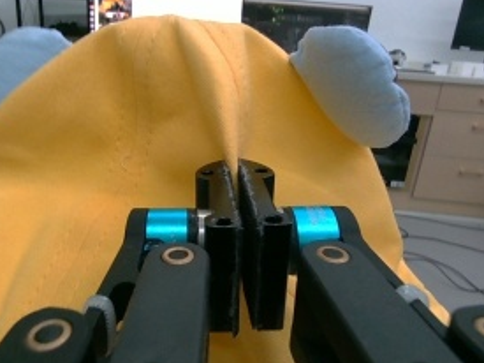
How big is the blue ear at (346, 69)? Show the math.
Actual size ≈ 5.2 cm
Edge pixels: (319, 28), (393, 139)
Apparent size = √((393 - 319)² + (139 - 28)²) = 133 px
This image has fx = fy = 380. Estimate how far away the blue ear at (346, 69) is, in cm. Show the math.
Depth = focal length · actual size / apparent size = 380 · 5.2 / 133 = 14.9 cm
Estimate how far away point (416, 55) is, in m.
2.61
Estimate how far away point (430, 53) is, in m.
2.59
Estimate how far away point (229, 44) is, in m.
0.15
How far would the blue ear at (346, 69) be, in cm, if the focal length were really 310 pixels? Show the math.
Depth = focal length · actual size / apparent size = 310 · 5.2 / 133 = 12.1 cm
